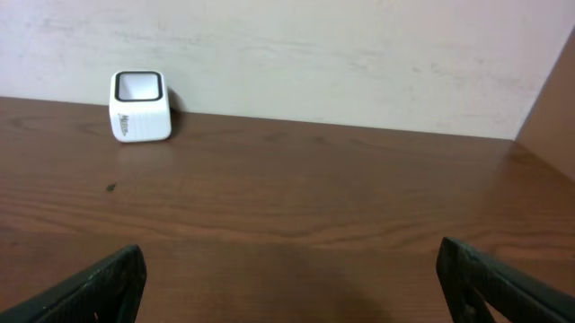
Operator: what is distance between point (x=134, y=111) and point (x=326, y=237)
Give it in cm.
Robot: 34.0 centimeters.
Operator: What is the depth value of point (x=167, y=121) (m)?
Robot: 0.468 meters.
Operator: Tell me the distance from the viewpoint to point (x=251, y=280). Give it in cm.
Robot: 27.3 centimeters.
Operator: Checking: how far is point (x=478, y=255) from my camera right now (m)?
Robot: 0.078 meters.
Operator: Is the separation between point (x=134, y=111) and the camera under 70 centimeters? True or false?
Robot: True.
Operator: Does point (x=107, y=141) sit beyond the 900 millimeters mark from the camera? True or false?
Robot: False.
